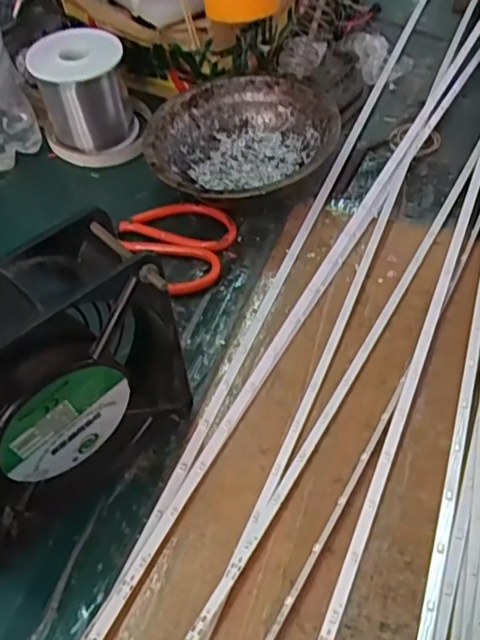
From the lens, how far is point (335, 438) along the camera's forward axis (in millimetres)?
303

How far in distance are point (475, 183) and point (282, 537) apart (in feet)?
0.887

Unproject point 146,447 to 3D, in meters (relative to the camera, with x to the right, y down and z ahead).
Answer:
(-0.047, 0.064, 0.311)

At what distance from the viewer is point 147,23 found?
46.7 cm

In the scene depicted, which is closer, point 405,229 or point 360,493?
point 360,493

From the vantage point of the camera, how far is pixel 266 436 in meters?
0.308

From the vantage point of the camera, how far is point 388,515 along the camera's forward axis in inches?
10.90

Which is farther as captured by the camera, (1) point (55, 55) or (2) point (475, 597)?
(1) point (55, 55)

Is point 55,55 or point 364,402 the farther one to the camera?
point 55,55

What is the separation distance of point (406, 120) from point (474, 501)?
309 millimetres

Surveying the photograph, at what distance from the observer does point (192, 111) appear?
1.472 ft

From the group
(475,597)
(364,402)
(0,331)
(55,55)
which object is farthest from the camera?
(55,55)

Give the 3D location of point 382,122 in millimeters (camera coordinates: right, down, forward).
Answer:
(110, -152, 474)

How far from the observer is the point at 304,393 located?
32.2 centimetres

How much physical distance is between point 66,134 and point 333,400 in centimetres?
29.0

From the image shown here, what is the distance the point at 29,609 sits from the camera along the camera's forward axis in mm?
269

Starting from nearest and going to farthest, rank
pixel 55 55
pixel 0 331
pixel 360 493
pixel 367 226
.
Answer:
pixel 0 331, pixel 360 493, pixel 367 226, pixel 55 55

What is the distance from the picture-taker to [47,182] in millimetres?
459

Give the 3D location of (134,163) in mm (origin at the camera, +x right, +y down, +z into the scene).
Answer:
(-77, -114, 454)

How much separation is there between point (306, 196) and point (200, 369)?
6.20 inches

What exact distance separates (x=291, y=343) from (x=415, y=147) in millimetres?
187

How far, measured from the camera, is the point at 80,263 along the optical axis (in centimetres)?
24.9

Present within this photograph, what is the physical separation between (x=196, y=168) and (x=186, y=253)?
83 millimetres
